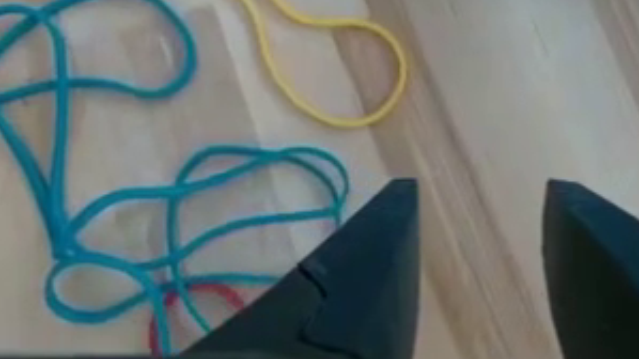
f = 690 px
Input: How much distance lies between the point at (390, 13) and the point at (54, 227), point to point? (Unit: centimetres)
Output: ~11.2 centimetres.
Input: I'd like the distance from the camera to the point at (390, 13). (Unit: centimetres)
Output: ~21.1 centimetres.
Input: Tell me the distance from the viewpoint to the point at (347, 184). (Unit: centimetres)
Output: ~20.3 centimetres.
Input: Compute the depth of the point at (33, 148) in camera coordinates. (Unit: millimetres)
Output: ~210 millimetres.
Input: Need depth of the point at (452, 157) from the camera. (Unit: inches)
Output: ~8.0 inches.
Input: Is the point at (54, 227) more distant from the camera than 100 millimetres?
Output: Yes.
